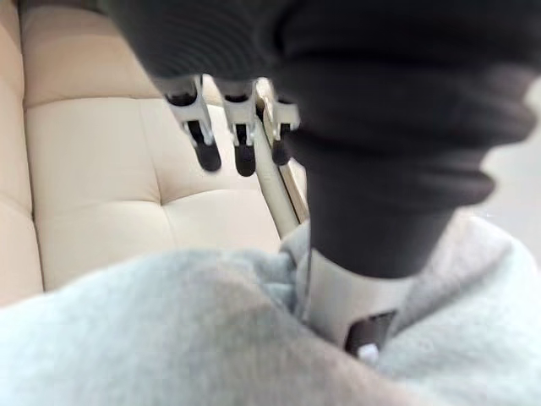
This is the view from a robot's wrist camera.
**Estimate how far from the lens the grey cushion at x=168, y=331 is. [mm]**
84 mm

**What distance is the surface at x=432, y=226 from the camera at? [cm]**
5.9 cm

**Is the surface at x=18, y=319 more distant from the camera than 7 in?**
no

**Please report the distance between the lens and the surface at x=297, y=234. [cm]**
13.1 cm

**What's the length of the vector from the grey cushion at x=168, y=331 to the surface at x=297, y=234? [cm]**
7.1 cm

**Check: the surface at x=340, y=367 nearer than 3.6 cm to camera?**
no

